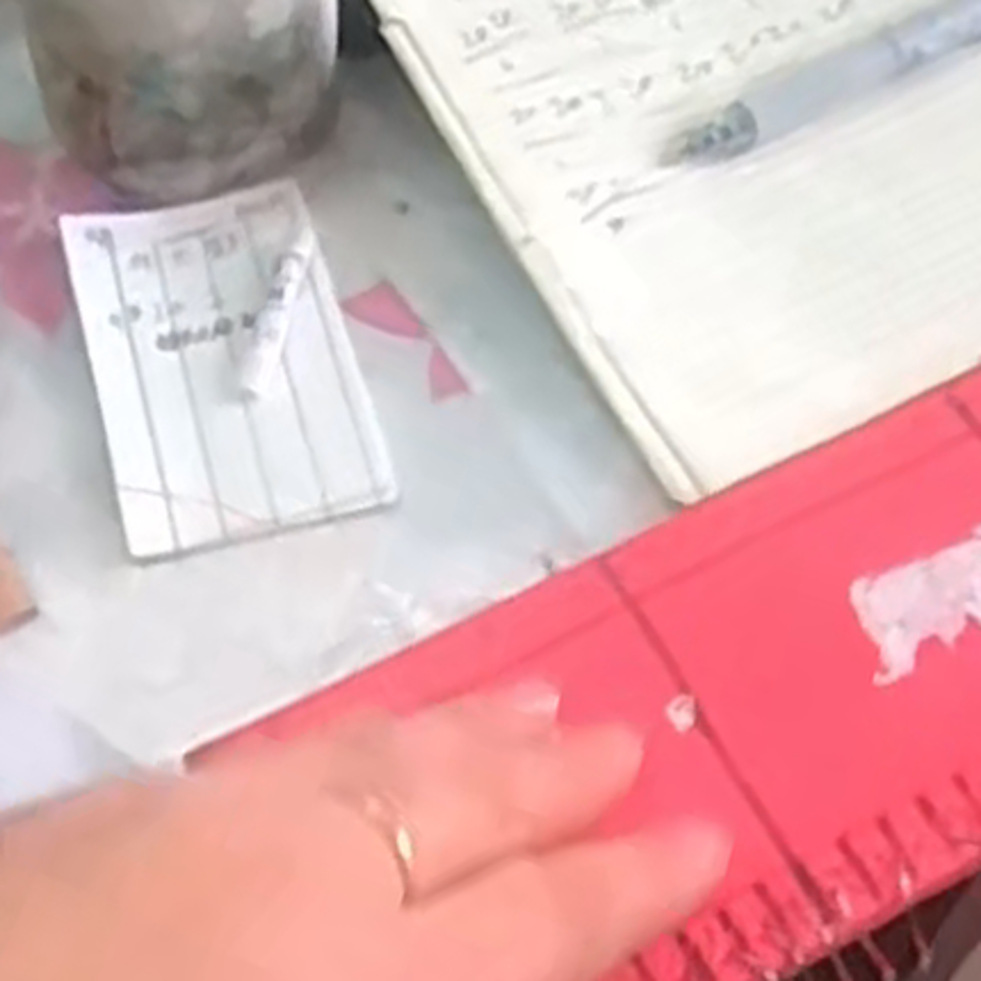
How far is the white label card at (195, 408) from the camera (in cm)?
36.9
